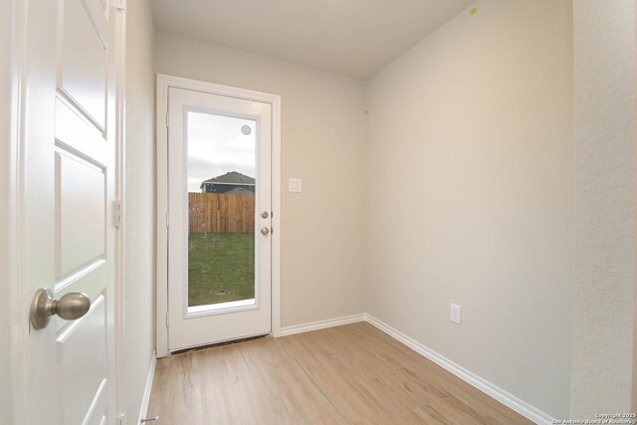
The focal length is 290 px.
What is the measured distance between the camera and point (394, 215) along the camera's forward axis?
2.62 m

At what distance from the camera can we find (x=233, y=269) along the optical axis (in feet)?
8.20

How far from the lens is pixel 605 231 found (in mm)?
924

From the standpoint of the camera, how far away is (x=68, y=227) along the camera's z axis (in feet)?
2.05

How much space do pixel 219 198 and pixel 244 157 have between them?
16.4 inches

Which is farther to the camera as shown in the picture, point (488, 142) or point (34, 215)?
point (488, 142)

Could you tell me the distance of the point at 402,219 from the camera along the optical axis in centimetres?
252

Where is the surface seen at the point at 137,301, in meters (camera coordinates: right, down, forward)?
(-0.90, 0.44, 1.43)

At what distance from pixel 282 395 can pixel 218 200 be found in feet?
5.03

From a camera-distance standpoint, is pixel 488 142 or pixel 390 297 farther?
pixel 390 297

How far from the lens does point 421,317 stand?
7.55ft

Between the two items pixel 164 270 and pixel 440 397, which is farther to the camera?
pixel 164 270

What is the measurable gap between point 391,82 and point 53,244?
2720 millimetres

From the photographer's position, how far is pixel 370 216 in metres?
2.94

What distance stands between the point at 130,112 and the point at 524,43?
209cm

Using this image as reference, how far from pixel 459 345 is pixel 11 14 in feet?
7.99

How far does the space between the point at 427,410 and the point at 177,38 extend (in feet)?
10.2

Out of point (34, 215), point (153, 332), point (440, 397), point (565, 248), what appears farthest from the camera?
point (153, 332)

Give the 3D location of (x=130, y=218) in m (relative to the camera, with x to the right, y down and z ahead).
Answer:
(-0.83, 0.03, 1.26)

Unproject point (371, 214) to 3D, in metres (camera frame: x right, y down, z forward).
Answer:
(0.54, 0.02, 2.93)

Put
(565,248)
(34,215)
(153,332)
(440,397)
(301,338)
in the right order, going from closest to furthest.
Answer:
(34,215), (565,248), (440,397), (153,332), (301,338)

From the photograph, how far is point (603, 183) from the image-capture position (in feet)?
3.05

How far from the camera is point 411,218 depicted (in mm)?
2426
